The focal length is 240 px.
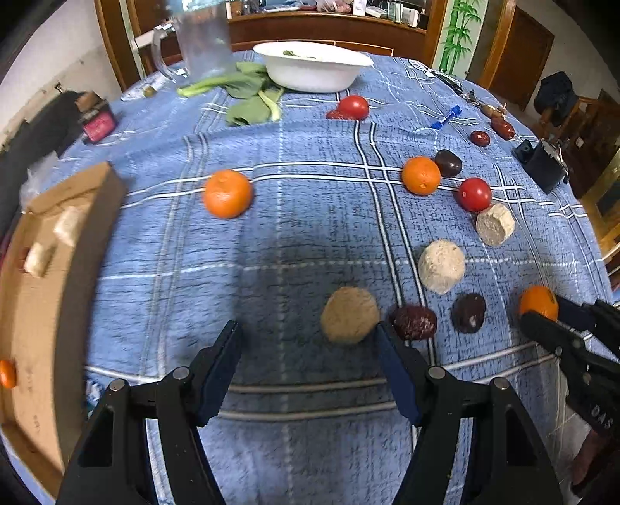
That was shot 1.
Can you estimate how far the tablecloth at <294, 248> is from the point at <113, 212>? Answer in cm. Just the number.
16.4
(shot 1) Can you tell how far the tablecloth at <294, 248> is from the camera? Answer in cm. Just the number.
14.4
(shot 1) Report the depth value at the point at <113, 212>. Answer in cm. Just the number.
15.2
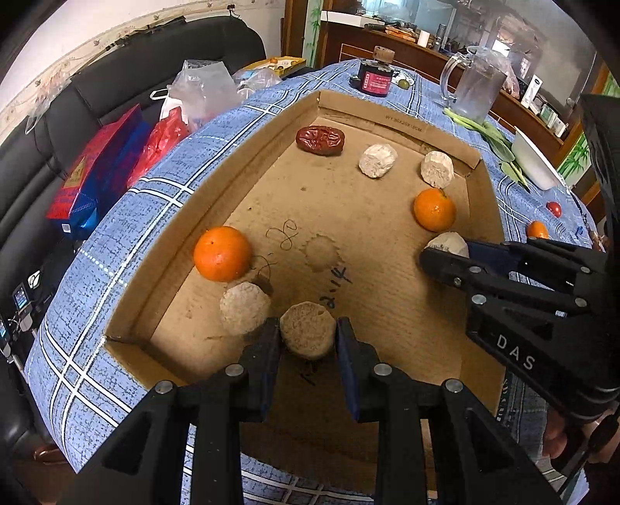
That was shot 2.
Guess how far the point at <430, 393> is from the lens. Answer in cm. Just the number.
6.4
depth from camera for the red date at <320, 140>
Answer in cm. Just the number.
18.9
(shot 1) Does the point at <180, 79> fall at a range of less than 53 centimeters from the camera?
Yes
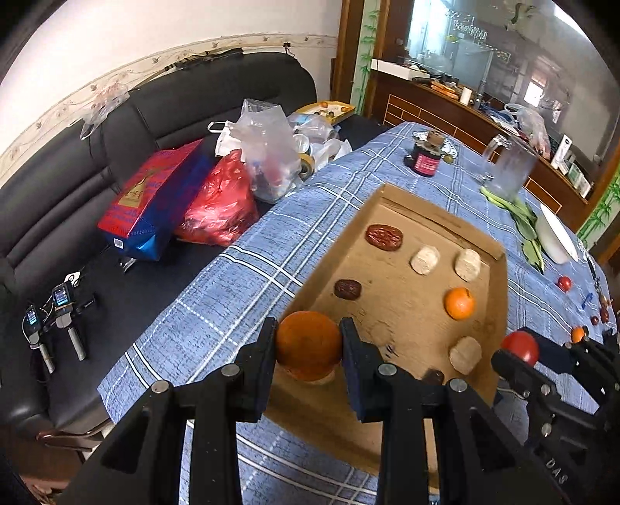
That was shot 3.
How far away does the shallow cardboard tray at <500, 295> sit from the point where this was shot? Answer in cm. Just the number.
21.9
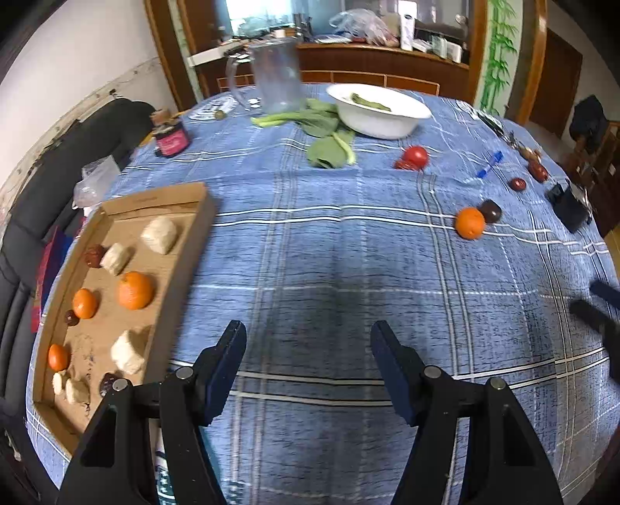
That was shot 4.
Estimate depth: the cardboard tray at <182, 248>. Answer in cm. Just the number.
17.3
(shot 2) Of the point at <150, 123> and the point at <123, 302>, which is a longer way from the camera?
point at <150, 123>
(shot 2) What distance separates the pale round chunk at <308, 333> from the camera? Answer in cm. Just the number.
10.7
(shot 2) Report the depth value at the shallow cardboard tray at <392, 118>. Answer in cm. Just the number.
21.5
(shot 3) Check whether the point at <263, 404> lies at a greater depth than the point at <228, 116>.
No
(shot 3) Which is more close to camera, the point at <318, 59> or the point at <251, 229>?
point at <251, 229>
